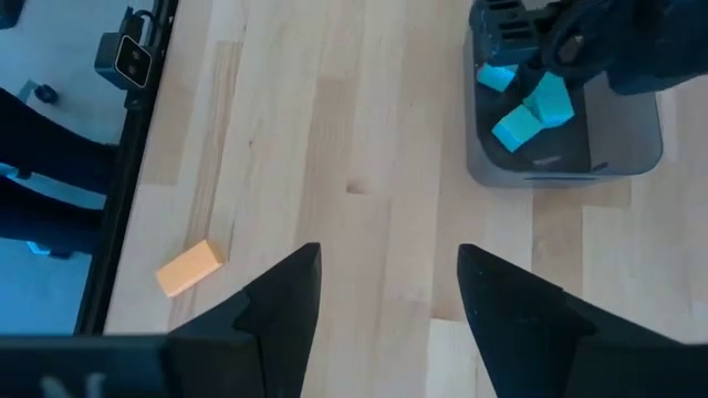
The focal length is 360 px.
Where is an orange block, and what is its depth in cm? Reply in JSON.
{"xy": [200, 260], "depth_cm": 36.2}
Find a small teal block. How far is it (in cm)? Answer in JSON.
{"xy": [520, 126], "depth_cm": 34.6}
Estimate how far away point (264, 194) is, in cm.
38.7
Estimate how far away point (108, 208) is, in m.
0.394
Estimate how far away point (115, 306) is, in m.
0.375
